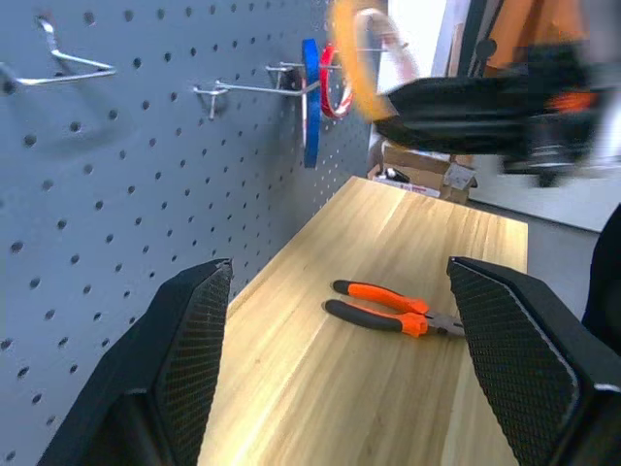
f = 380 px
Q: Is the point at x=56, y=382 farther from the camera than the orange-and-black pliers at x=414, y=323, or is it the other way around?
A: The farther one is the orange-and-black pliers at x=414, y=323.
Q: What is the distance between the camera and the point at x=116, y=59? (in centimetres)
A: The point at x=116, y=59 sits about 20.1 cm away.
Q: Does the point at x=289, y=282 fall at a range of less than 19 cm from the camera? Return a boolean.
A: False
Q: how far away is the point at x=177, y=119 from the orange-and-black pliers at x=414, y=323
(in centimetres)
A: Just about 28.0 cm.
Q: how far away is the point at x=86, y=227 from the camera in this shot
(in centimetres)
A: About 21.6 cm from the camera.
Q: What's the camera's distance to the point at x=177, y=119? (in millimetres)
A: 252 mm.
